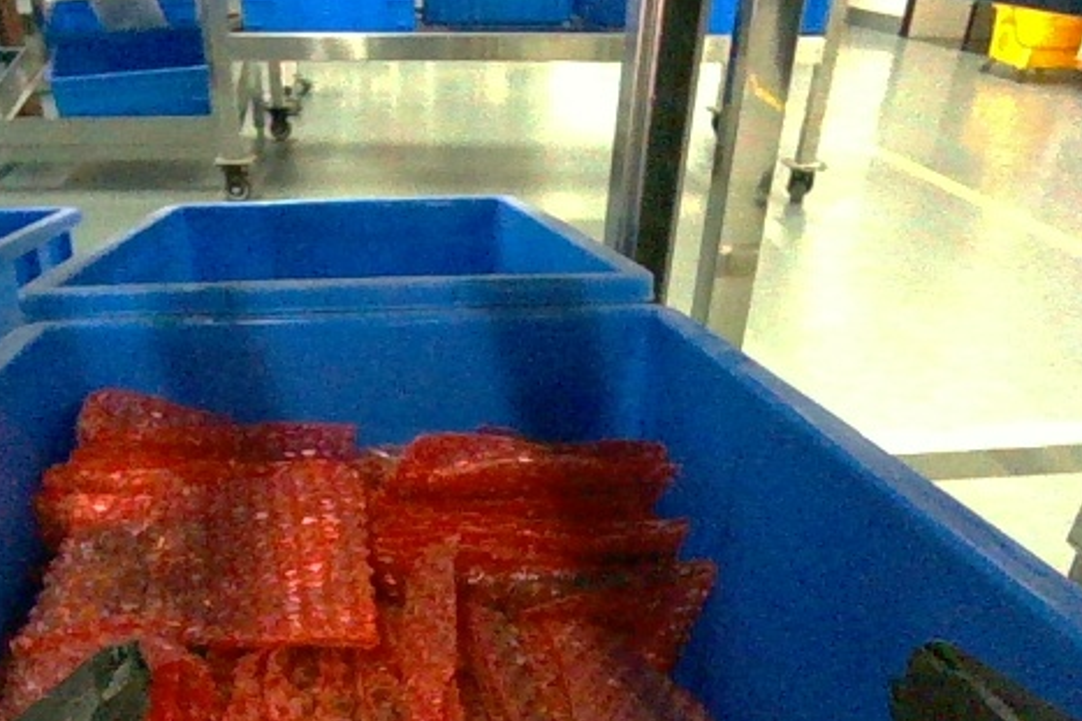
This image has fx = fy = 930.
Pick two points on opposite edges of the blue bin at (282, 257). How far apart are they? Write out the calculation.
True span ≈ 35.3 cm
Edges: (64, 264), (606, 248)
Span in the image = sqrt((606 - 64)^2 + (264 - 248)^2) = 542 px
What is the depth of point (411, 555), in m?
0.40
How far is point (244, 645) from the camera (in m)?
0.34
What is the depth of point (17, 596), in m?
0.40
